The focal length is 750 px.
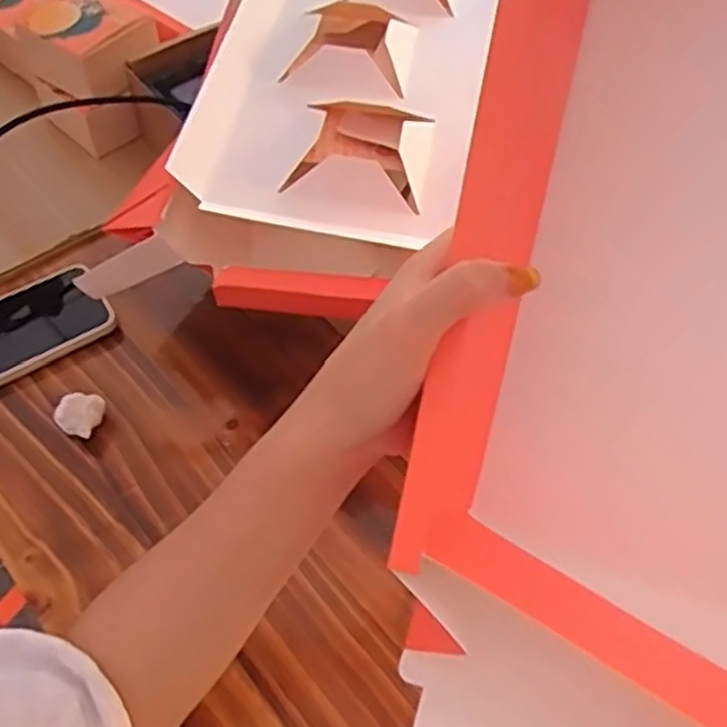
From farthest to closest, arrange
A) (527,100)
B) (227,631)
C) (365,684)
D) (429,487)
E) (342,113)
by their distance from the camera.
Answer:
(342,113) > (365,684) > (227,631) > (429,487) > (527,100)

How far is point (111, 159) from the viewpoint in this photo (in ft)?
2.377

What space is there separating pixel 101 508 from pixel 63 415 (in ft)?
0.240

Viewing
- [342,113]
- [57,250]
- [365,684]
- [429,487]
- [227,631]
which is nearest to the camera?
[429,487]

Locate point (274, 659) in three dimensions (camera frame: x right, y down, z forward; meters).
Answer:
(-0.053, 0.178, 0.453)

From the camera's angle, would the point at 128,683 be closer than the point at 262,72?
Yes

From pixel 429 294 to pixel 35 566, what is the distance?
0.363 m

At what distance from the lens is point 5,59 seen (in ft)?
2.578

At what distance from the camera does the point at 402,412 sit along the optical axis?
0.289m

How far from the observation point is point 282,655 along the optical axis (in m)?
0.456

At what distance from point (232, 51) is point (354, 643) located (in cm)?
40.5

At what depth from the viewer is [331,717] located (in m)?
0.440

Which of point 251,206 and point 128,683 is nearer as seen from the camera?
point 128,683

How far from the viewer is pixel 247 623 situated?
1.190 feet

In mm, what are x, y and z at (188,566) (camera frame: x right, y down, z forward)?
(-79, 91, 338)

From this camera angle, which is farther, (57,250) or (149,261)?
(57,250)

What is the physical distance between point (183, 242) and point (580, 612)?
0.313m

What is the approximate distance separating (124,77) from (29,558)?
436 mm

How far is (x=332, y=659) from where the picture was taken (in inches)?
18.10

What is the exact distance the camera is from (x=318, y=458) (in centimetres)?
30.9

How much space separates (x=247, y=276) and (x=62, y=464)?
0.207 m

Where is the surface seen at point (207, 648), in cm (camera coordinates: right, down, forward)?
(-7.4, 13.5, 35.8)

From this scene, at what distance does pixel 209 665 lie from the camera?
371mm
